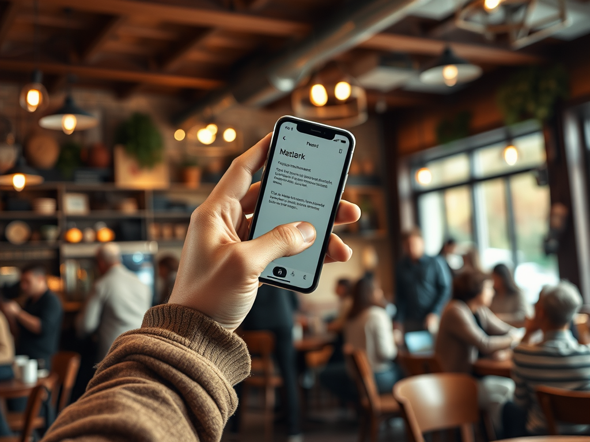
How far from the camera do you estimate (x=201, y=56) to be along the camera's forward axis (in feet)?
21.1

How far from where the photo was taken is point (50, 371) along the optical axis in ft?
14.4

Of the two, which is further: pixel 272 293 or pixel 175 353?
pixel 272 293

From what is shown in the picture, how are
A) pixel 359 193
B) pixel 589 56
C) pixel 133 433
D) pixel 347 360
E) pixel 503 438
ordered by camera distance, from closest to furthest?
pixel 133 433 < pixel 503 438 < pixel 347 360 < pixel 589 56 < pixel 359 193

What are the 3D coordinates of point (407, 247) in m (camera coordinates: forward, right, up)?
(5.85, 1.21, -0.29)

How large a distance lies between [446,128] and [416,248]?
9.89 ft

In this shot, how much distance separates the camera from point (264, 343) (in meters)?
4.85

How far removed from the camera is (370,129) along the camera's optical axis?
9469mm

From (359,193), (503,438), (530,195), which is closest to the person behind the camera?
(503,438)

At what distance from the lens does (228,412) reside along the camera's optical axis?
633 mm

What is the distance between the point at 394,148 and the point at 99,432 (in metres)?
9.15

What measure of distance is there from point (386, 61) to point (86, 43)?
3.28 metres

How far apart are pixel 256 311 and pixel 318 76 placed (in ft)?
10.8

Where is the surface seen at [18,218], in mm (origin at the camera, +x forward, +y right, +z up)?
(6680, -3383, 32)

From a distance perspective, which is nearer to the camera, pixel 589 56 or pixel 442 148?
pixel 589 56

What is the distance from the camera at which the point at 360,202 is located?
9.27 meters

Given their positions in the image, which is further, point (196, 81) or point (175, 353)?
point (196, 81)

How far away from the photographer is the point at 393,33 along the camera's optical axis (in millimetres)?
5500

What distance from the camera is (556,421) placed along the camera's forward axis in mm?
2551

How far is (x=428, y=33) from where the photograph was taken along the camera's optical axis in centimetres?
570

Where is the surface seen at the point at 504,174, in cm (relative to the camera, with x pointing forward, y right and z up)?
(765, 294, 65)

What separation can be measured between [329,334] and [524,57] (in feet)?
13.1

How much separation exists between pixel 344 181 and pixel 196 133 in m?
5.30
